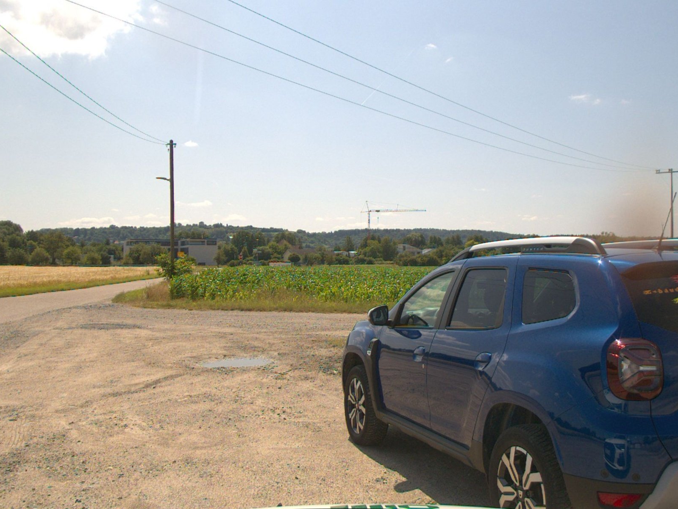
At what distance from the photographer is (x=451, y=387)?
4.57 m

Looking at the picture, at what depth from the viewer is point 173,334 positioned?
14.9 metres

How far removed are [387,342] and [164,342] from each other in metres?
8.48

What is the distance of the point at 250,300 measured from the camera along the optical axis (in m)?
22.6

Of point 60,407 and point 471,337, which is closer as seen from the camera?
point 471,337

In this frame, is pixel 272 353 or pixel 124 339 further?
pixel 124 339

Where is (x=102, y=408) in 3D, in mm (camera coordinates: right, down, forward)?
(-2564, 1591, 7475)

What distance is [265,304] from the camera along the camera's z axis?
2090cm

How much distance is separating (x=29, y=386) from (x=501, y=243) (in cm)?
680

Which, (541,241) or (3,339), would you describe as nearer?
(541,241)

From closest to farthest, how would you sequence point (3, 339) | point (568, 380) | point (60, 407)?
point (568, 380), point (60, 407), point (3, 339)

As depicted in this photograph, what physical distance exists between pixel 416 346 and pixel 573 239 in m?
1.54

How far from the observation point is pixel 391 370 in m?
5.46

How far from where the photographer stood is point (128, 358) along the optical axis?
442 inches

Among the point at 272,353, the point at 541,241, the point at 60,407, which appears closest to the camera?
the point at 541,241

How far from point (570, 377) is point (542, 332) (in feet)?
1.26

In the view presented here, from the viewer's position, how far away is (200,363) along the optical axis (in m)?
11.0

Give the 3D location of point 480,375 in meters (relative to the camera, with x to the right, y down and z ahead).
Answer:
(0.87, 0.71, 4.20)

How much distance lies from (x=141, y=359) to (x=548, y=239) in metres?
8.37

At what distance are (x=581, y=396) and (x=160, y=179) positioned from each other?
39674mm

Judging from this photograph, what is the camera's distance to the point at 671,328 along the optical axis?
3140 mm

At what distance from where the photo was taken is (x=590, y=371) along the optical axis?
326 centimetres

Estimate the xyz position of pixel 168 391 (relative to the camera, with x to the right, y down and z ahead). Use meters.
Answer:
(-2.08, 1.60, 8.42)
